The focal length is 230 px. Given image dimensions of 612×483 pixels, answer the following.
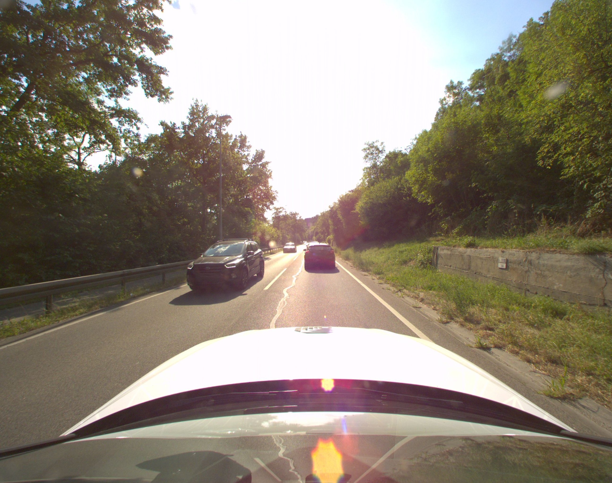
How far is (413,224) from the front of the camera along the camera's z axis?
701 inches

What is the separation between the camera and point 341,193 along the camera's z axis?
104 ft

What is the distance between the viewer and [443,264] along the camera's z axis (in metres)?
8.43

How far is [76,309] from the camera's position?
5.49 m

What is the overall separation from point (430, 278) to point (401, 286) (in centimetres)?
129

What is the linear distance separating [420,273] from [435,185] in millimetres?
5930

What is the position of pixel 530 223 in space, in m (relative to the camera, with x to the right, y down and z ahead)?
(7.15, -0.54, 7.43)

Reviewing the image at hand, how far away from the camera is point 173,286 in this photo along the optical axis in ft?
28.3

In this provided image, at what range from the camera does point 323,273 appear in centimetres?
1095

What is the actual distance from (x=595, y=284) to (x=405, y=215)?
16.0 metres

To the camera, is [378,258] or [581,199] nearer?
[581,199]

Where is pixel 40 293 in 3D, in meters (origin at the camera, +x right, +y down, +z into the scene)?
(-5.78, 1.13, 4.90)

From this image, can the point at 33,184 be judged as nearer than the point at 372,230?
Yes

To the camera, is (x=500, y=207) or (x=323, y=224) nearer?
(x=500, y=207)

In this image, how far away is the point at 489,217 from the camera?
9.44 metres

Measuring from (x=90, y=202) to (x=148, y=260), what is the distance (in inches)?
192

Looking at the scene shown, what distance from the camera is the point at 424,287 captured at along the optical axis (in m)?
6.97

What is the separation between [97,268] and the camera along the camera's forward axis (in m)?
10.1

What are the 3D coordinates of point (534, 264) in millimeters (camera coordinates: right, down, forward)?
(4849, 519, 4944)

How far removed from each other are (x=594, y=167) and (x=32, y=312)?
47.2 feet

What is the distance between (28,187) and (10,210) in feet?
3.21

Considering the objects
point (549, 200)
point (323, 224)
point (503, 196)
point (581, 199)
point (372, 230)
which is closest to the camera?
point (581, 199)

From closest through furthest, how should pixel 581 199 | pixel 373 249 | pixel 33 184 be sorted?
pixel 581 199
pixel 33 184
pixel 373 249
